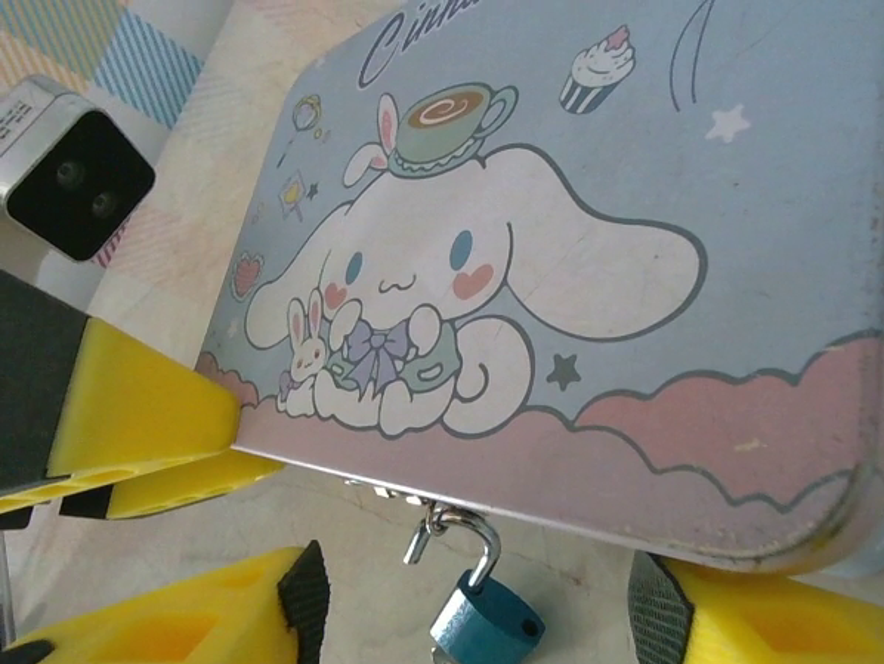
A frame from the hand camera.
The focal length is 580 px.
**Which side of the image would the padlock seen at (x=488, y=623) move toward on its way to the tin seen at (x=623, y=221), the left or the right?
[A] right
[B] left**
[A] right

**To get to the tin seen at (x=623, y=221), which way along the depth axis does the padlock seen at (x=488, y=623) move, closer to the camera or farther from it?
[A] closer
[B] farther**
[A] closer

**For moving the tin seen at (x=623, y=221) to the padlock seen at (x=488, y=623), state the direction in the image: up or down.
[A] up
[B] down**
[B] down

